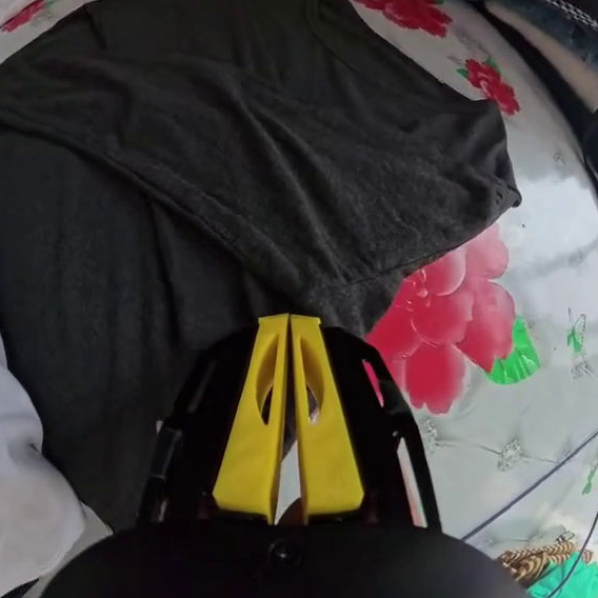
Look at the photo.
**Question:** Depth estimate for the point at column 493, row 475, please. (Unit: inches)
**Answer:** 8.1 inches

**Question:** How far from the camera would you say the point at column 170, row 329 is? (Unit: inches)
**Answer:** 7.0 inches

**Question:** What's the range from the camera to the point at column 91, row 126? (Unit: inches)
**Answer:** 7.0 inches

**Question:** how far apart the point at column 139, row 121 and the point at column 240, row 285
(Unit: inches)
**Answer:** 6.0 inches

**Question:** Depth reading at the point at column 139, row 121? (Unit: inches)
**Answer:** 7.2 inches

